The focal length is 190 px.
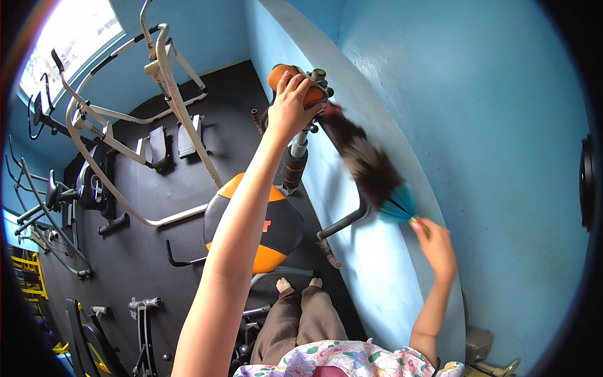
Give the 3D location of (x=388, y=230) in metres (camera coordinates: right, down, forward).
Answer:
(0.221, 0.118, 0.442)

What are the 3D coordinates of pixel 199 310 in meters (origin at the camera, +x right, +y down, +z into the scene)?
(-0.108, 0.136, 0.154)

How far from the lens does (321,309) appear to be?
62.9 cm

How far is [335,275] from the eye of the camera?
1185 mm

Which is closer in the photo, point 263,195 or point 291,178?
point 263,195

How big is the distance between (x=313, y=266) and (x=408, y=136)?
1.344m

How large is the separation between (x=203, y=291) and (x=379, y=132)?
1.613 ft

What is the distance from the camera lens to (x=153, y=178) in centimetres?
129.2

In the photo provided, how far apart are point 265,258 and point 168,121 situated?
1.576m

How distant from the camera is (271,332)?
19.15 inches

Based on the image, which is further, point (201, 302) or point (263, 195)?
point (263, 195)

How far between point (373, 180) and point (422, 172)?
0.628 ft

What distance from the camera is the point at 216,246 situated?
0.199 metres

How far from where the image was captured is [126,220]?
1.162 metres

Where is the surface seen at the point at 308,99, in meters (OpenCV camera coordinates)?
(0.014, -0.147, 0.318)

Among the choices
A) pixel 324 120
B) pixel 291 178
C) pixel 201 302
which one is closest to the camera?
pixel 201 302

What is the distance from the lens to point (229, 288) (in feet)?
0.592

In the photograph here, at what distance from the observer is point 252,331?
949mm

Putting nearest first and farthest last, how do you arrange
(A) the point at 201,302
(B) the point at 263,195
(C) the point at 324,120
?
1. (A) the point at 201,302
2. (B) the point at 263,195
3. (C) the point at 324,120

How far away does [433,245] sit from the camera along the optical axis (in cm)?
25.0

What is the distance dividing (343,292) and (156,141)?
1.869 m

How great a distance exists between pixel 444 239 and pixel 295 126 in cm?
30.5
